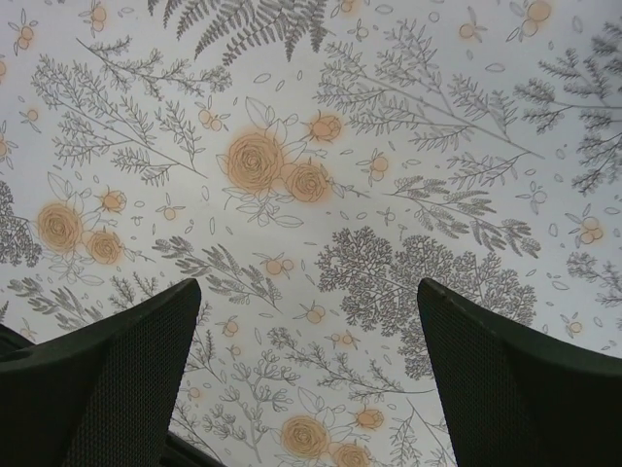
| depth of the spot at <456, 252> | 10.4 inches |
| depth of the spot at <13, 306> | 12.8 inches |
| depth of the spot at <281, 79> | 10.2 inches |
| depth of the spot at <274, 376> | 11.8 inches |
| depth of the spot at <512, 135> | 9.7 inches |
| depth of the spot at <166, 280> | 11.8 inches |
